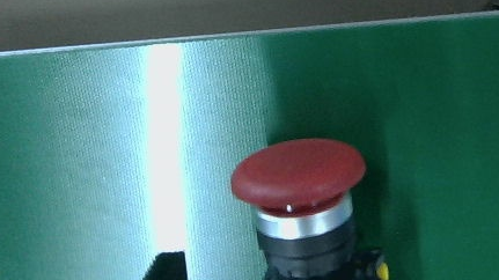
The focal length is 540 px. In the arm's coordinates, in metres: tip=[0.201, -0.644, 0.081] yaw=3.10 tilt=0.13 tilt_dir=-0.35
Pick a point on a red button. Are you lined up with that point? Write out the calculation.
Red button: at (303, 174)
Going straight down, the gripper lands at: (347, 260)
Error right in the picture ~ -0.011 m
Error up in the picture ~ 0.029 m
Picture right, in the arm's axes = (cos(yaw), sin(yaw)) = (cos(3.10), sin(3.10)) = (-0.999, 0.042)
Picture up, in the arm's axes = (-sin(yaw), cos(yaw)) = (-0.042, -0.999)
Move = error right * picture right + error up * picture up = -0.011 * (-0.999, 0.042) + 0.029 * (-0.042, -0.999) = (0.010, -0.029) m
Goal = tip + move = (0.201, -0.644) + (0.010, -0.029) = (0.211, -0.673) m
Distance to move = sqrt(0.010**2 + (-0.029)**2) = 0.031 m
Lined up (within 0.02 m)? 0.031 >= 0.02, so no
